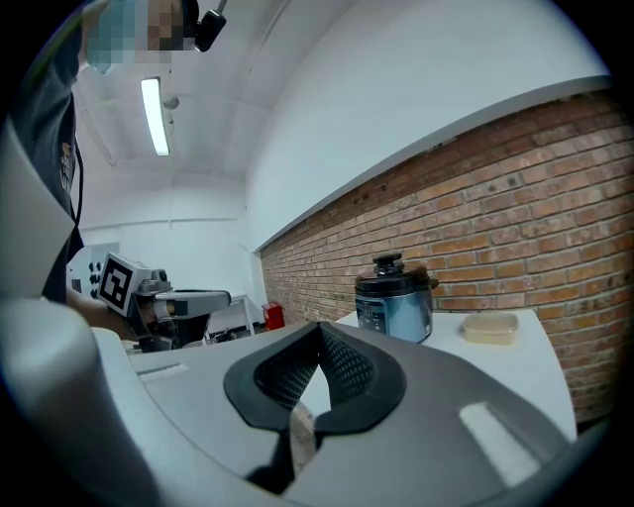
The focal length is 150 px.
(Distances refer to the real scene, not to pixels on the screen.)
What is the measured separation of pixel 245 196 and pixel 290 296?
2.331 metres

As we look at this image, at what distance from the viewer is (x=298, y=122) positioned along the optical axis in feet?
3.408

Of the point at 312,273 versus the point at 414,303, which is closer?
the point at 414,303

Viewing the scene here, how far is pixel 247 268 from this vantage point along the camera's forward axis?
270.5 cm

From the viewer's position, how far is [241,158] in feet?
7.939

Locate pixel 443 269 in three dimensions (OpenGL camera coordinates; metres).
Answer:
(0.511, -0.080, -0.508)

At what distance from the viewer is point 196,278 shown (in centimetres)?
223.0

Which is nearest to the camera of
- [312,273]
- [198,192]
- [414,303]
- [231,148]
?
[414,303]

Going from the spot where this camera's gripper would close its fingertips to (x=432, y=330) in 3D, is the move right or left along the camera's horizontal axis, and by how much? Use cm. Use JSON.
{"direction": "right", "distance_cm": 37.5}

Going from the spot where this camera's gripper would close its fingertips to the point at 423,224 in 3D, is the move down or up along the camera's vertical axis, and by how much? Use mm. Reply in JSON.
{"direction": "up", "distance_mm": 166}

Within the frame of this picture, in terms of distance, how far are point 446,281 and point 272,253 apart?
202.3 cm

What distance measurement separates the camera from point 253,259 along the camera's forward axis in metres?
2.745

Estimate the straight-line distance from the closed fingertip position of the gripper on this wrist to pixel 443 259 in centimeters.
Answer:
65.3

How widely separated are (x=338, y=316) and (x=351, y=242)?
1.862 ft

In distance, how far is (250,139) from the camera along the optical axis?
2031 millimetres

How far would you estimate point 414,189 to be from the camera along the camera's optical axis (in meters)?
0.577

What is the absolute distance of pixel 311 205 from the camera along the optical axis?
0.979 m

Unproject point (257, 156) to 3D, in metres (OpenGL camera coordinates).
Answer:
(-0.993, 1.513, -2.094)

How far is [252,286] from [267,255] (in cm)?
84.5

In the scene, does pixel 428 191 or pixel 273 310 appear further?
pixel 273 310

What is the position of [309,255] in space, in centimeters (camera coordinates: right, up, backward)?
(-7.9, -4.9, -131.8)

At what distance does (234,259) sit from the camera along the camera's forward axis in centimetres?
261.0

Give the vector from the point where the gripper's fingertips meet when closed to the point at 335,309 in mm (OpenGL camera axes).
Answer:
(134, -392, -974)

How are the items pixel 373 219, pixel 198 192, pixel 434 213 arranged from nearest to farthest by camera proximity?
pixel 434 213 → pixel 373 219 → pixel 198 192

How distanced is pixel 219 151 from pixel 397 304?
3207 millimetres

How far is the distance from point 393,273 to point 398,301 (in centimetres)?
9.1

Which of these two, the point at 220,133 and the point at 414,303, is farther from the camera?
the point at 220,133
